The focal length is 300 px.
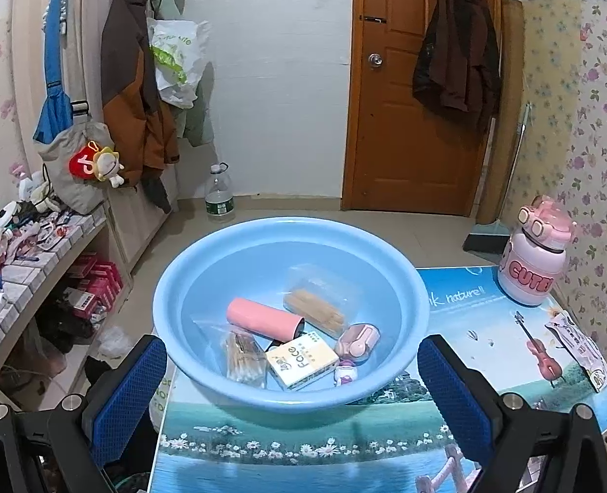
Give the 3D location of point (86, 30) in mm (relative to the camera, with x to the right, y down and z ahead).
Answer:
(-695, -713, 587)

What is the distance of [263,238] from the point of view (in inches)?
14.55

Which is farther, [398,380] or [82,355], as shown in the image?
[82,355]

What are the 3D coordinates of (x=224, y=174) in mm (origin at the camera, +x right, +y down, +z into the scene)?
(-432, -399, 1583)

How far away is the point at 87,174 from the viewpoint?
2.432ft

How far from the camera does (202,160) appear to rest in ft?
5.233

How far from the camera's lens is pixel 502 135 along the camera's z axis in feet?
4.458

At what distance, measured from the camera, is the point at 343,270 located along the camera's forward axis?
360 millimetres

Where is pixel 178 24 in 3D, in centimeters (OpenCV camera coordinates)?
(-47.9, -87.6, 86.6)

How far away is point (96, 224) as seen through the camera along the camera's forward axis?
87.0 centimetres

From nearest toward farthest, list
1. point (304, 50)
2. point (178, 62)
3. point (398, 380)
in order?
point (398, 380) → point (178, 62) → point (304, 50)

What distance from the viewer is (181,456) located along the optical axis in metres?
0.202

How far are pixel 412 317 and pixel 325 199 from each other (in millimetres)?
1548

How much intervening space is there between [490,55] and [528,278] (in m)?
1.398

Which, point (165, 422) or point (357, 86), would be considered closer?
point (165, 422)

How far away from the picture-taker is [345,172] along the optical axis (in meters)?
1.662

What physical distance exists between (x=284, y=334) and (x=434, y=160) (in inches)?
64.53

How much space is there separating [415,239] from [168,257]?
129.2 cm

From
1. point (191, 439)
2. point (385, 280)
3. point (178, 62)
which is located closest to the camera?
point (191, 439)

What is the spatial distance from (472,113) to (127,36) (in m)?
1.565

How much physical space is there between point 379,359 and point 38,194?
115.2 centimetres

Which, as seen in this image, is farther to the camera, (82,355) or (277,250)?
(82,355)

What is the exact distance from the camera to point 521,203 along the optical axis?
1355 mm
